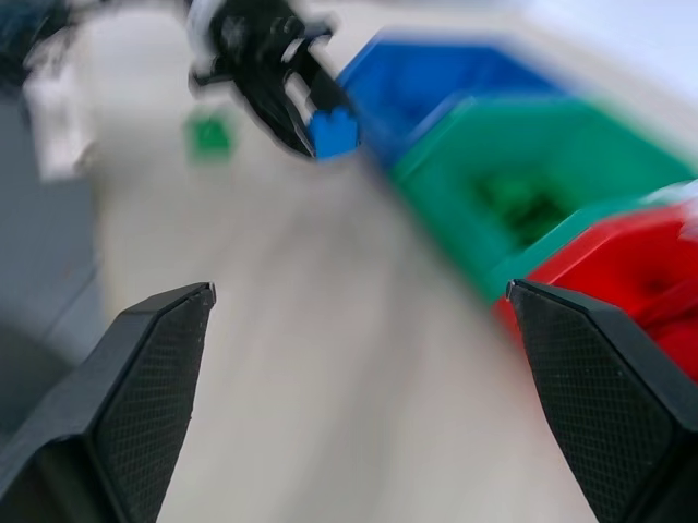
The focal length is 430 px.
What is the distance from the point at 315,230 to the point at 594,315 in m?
0.229

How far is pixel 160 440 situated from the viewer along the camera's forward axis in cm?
7.1

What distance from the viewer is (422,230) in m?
0.300

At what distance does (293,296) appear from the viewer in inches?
10.00

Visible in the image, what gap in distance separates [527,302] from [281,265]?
0.192 metres

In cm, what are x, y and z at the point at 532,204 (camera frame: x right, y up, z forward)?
(14.0, 4.1, 31.6)

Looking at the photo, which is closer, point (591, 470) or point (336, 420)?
point (591, 470)

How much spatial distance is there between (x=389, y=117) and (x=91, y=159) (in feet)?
0.829

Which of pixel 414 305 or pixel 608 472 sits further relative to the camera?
pixel 414 305

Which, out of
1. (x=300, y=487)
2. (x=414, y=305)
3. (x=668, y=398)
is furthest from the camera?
(x=414, y=305)

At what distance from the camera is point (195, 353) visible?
9.0 centimetres

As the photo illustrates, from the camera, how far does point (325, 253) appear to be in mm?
280

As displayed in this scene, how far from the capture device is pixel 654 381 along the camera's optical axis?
0.061 metres

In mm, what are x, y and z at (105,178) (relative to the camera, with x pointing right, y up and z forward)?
(-170, 59, 306)

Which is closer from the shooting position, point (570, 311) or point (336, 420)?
point (570, 311)

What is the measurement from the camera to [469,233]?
0.270 m

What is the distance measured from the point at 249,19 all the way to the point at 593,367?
267mm

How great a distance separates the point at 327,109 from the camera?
273mm

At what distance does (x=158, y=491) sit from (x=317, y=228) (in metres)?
0.233

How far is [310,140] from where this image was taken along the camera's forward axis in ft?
0.890

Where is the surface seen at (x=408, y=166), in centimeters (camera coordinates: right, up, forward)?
(4.6, 6.6, 30.1)

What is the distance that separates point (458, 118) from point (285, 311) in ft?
0.547

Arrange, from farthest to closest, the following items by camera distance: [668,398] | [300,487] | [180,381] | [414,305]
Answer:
1. [414,305]
2. [300,487]
3. [180,381]
4. [668,398]
